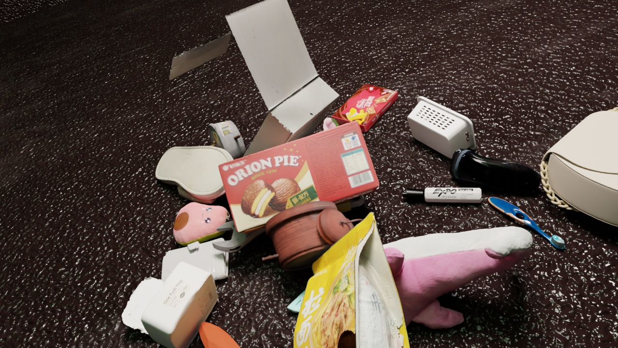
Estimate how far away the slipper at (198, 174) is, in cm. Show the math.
Edges: (159, 159), (233, 159)
True span across the view ≈ 15.0 cm
Span in pixels = 233 - 159 = 74 px
Focal length ≈ 440 px
Distance from the camera = focal length * true span / span in pixels = 440 * 15.0 / 74 = 89.2 cm
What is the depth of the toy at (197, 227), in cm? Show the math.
Edges: (175, 218), (228, 218)
True span across the view ≈ 9.8 cm
Span in pixels = 228 - 175 = 53 px
Distance from the camera = focal length * true span / span in pixels = 440 * 9.8 / 53 = 81.4 cm
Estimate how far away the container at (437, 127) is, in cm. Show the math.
Edges: (409, 113), (475, 147)
True span across the view ≈ 13.9 cm
Span in pixels = sqrt((475 - 409)^2 + (147 - 113)^2) = 74 px
Distance from the camera = focal length * true span / span in pixels = 440 * 13.9 / 74 = 82.6 cm
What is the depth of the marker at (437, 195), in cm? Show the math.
Edges: (402, 194), (481, 195)
True span across the view ≈ 13.3 cm
Span in pixels = sqrt((481 - 402)^2 + (195 - 194)^2) = 79 px
Distance from the camera = focal length * true span / span in pixels = 440 * 13.3 / 79 = 74.1 cm
